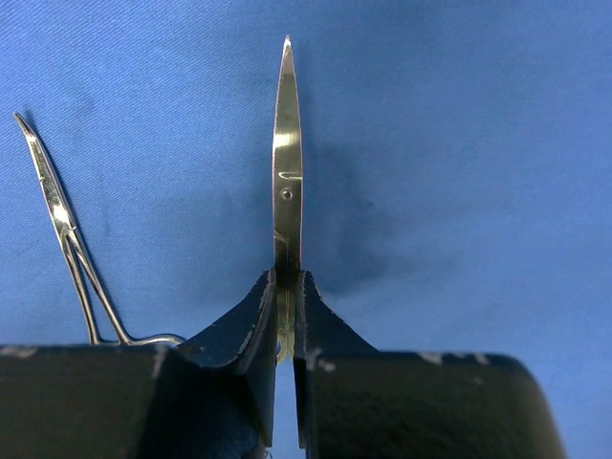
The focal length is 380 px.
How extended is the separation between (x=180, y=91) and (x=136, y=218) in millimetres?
49

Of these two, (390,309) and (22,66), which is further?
(390,309)

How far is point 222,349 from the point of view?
0.072 metres

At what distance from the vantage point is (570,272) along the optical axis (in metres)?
0.170

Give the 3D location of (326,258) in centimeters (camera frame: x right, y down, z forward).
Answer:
(0.9, 1.0, 15.4)

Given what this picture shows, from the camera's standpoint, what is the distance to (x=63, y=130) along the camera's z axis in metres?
0.121

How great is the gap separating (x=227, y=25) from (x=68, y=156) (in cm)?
6.8

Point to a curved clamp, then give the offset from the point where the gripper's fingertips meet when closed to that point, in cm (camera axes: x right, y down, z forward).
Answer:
(57,220), offset (-8.4, -2.2, -1.5)

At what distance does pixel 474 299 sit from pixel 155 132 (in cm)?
15.1

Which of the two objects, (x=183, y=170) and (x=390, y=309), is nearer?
(x=183, y=170)

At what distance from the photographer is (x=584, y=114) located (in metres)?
0.137

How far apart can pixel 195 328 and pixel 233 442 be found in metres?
0.109

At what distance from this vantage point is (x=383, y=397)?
30 millimetres

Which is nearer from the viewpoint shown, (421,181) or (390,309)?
(421,181)

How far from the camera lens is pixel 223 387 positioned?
46 millimetres

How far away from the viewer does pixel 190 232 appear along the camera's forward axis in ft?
0.467

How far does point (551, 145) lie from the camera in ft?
0.463

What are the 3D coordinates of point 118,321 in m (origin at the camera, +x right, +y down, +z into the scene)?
(-0.077, 0.037, 0.155)
